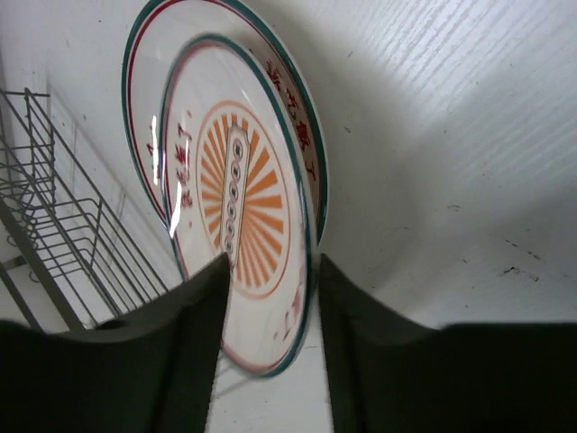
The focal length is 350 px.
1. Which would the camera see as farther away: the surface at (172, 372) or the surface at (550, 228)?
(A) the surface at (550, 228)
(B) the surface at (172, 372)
A
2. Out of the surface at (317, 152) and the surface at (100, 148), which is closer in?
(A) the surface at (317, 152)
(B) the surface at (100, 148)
A
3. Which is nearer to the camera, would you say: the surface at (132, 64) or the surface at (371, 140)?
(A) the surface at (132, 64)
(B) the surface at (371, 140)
B
